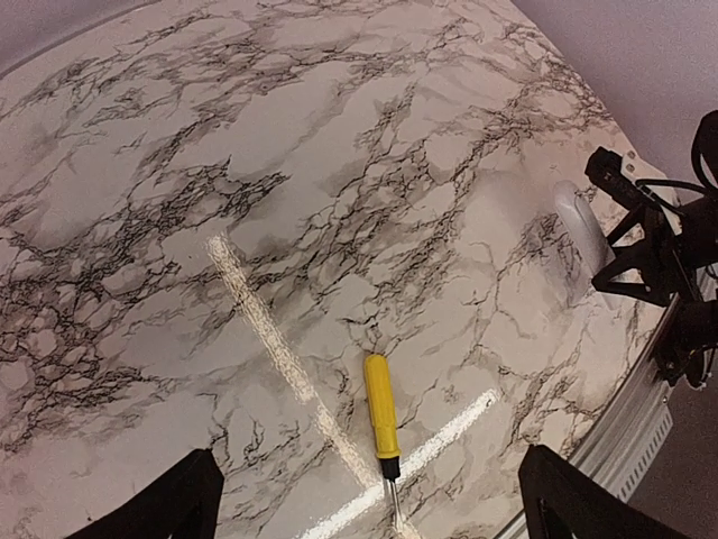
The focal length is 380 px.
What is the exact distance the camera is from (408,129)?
1.229ft

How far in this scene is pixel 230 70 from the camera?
338mm

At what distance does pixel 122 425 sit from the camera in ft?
0.76

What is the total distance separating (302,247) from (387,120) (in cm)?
16.8

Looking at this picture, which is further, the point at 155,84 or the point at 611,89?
the point at 611,89

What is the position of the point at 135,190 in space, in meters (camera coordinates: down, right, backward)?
(-0.075, -0.200, -0.281)

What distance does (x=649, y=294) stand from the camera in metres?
0.27

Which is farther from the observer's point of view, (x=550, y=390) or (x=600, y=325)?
(x=600, y=325)

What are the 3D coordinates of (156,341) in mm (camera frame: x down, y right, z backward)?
(49, -160, -258)

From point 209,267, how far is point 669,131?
0.71 m

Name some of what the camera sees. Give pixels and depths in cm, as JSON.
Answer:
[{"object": "yellow screwdriver", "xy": [381, 404], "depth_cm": 27.7}]

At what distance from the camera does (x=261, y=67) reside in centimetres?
34.8

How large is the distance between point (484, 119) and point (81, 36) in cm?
50.6

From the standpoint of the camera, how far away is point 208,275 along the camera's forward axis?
28.2 cm

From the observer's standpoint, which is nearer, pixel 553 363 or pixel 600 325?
pixel 553 363

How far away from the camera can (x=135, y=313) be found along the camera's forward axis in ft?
0.85

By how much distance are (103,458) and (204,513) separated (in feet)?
0.73

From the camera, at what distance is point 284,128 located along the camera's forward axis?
0.34 meters
